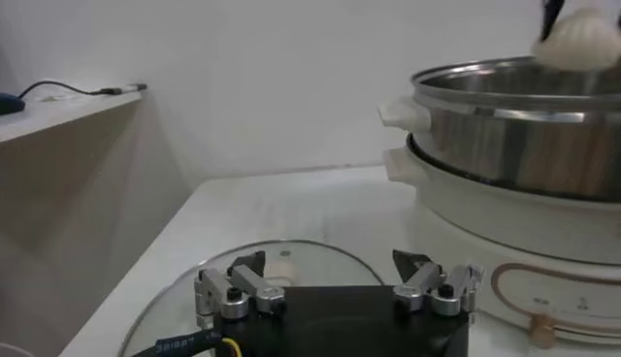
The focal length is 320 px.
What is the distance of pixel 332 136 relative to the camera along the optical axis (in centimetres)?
68.6

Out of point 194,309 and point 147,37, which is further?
point 147,37

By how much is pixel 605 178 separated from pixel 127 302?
0.49m

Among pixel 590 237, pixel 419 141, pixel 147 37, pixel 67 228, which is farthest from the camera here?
pixel 67 228

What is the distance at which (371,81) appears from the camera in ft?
2.09

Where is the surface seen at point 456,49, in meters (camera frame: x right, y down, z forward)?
(0.274, -0.252, 0.607)

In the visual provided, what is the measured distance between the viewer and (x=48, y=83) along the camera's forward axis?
2.062 ft

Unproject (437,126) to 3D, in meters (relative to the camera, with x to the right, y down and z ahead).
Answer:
(0.114, -0.051, 0.294)

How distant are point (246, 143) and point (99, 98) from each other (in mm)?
280

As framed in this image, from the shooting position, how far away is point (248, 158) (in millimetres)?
711

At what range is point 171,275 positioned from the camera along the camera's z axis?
1.408 feet

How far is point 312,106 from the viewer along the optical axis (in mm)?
662

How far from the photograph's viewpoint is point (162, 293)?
15.61 inches

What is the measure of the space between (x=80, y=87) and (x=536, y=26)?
2.994ft

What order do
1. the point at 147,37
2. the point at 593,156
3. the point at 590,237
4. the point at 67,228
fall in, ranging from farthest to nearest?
the point at 67,228
the point at 147,37
the point at 590,237
the point at 593,156

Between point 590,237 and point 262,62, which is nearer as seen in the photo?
point 590,237

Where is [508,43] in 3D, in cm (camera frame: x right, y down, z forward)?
(37.0, -26.2, 59.8)

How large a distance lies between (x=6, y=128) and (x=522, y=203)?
0.57 m

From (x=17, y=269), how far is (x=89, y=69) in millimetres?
613

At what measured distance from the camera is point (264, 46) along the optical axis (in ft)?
2.03

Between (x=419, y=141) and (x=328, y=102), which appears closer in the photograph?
(x=419, y=141)

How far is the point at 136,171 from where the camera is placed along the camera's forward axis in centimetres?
73.0

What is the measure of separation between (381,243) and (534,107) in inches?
10.71
